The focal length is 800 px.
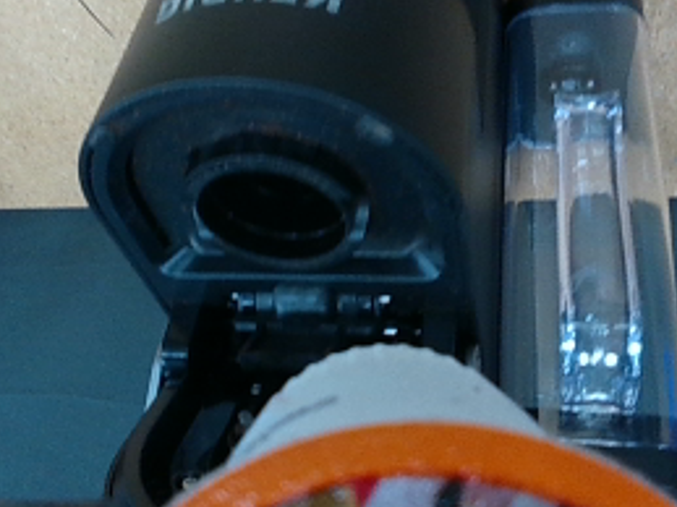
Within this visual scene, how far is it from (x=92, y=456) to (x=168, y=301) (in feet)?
1.072

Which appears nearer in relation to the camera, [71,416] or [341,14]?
[341,14]

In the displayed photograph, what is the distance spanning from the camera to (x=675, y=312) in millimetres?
323

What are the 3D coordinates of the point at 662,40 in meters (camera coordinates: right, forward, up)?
(0.201, 0.499, 0.132)

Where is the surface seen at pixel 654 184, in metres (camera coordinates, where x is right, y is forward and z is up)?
(0.144, 0.369, 0.032)

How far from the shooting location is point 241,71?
203mm

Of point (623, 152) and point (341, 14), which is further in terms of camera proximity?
point (623, 152)

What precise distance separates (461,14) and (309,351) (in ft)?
0.405

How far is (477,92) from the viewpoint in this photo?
0.880 feet

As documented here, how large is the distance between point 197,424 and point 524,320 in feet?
0.482

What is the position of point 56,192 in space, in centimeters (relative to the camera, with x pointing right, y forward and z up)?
(-25.9, 73.2, 5.6)

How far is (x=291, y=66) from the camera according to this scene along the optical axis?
205mm

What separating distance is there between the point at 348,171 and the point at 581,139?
149mm

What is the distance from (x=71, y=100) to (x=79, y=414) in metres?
0.242

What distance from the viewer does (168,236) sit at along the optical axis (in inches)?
11.07

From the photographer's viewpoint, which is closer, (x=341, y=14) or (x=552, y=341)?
(x=341, y=14)

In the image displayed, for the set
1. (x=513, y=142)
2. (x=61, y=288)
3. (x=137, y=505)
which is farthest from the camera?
(x=61, y=288)

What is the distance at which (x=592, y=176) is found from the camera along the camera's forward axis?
330 millimetres

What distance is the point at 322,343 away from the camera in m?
0.278

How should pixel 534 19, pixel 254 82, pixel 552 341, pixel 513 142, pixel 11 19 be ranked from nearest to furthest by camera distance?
pixel 254 82
pixel 552 341
pixel 513 142
pixel 534 19
pixel 11 19

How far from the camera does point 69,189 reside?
725 millimetres

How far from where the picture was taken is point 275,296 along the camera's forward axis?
0.932 ft

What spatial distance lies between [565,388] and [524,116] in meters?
0.164
